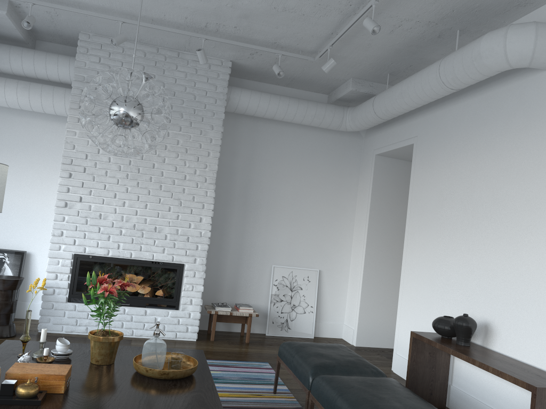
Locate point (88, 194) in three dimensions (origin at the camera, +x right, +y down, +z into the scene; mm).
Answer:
(-1973, -111, 5049)

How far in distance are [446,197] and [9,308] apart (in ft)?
14.2

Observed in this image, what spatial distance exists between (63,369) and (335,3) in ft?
10.8

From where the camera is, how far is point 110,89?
2.71m

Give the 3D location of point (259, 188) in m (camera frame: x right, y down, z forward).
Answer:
(-0.18, -0.20, 6.10)

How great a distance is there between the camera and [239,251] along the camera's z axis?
19.8 feet

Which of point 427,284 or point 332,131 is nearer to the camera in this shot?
point 427,284

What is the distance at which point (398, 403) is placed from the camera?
8.36ft

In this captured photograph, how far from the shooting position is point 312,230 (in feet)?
20.5

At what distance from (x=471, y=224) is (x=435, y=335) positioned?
3.23 ft

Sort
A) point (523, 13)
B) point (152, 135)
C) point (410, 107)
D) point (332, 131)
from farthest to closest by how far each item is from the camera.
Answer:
point (332, 131)
point (410, 107)
point (523, 13)
point (152, 135)

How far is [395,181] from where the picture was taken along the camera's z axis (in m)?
6.13

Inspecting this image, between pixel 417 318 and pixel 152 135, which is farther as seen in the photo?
pixel 417 318

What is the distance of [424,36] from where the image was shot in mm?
4277

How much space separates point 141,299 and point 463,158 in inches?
141

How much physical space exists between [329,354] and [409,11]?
2.79 meters

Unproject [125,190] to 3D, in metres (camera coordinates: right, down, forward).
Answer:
(-1.61, -0.15, 5.14)

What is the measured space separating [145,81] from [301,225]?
3.68 m

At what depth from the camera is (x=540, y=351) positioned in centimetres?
317

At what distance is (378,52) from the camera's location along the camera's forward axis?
4.77 meters

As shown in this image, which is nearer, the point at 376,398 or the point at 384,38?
the point at 376,398

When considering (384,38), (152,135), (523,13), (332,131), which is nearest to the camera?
(152,135)

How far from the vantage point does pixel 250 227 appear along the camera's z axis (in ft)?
19.9
